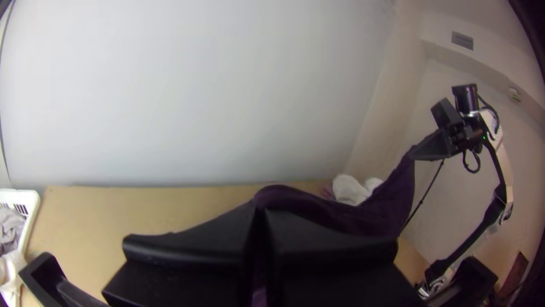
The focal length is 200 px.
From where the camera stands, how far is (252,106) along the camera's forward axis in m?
0.699

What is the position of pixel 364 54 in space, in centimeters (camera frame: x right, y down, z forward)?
(57.6, -56.2, 85.1)

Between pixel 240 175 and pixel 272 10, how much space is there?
661 mm

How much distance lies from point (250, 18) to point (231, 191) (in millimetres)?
592

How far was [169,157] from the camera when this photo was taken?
629 millimetres

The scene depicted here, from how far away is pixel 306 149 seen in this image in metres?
0.942

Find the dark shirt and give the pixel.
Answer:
(392, 199)

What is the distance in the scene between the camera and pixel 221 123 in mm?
670

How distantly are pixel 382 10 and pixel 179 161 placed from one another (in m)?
1.390

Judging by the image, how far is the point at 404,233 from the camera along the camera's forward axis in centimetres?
110.8

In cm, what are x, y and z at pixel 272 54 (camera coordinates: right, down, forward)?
(4.8, -36.7, 63.5)

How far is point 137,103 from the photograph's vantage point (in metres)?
0.500

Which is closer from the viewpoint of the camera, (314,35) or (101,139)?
(101,139)

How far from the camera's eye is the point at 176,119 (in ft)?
1.919

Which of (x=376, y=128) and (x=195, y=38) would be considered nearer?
(x=195, y=38)

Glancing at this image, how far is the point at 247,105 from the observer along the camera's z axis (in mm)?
685

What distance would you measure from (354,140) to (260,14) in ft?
3.075

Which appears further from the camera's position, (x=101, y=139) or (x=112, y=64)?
(x=101, y=139)
